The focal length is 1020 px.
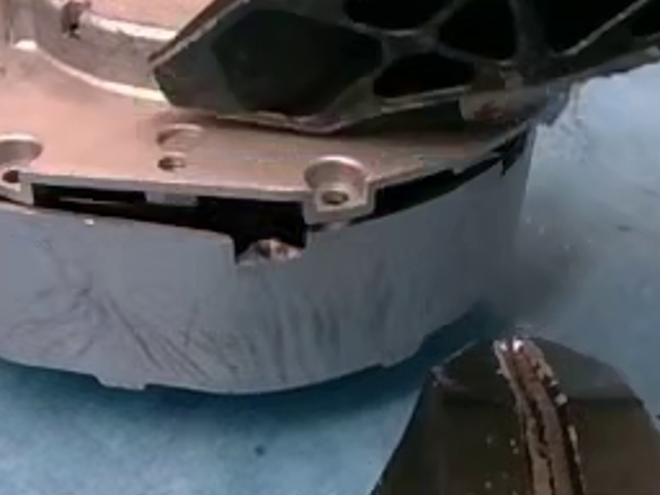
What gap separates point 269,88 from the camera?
110 millimetres

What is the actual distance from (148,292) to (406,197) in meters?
0.03

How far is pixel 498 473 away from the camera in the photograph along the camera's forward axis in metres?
0.07

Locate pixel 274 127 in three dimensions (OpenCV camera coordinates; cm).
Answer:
(-0.6, -1.3, 11.4)

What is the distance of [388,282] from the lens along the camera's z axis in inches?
4.70

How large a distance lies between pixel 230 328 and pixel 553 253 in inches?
2.69

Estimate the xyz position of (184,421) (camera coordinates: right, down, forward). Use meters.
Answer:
(-0.018, 0.022, 0.131)

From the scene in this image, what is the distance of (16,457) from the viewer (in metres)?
0.13

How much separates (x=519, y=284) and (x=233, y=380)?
56mm

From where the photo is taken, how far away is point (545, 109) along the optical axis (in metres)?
0.12

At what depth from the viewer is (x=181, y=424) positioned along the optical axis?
0.431 feet

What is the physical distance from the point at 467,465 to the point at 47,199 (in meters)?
0.06

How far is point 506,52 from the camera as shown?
0.335 ft

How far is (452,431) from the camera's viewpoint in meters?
0.08

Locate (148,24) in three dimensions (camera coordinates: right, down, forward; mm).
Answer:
(-20, -25, 118)

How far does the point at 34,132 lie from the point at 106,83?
0.044 ft

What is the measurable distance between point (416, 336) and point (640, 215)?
67 mm

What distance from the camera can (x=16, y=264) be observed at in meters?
0.12
